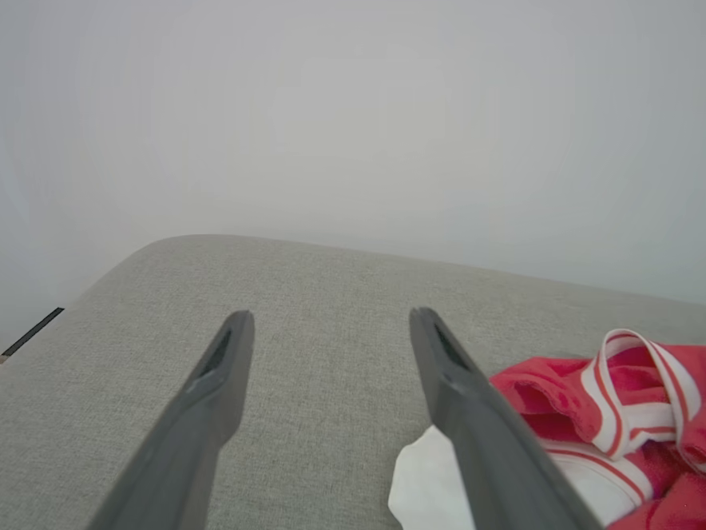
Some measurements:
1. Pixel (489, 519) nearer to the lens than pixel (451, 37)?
yes
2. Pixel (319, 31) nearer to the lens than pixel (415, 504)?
no
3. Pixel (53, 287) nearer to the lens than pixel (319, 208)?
no
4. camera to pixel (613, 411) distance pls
roughly 9 inches
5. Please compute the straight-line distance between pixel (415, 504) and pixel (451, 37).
roughly 19 inches
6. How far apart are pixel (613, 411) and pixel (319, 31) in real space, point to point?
roughly 19 inches
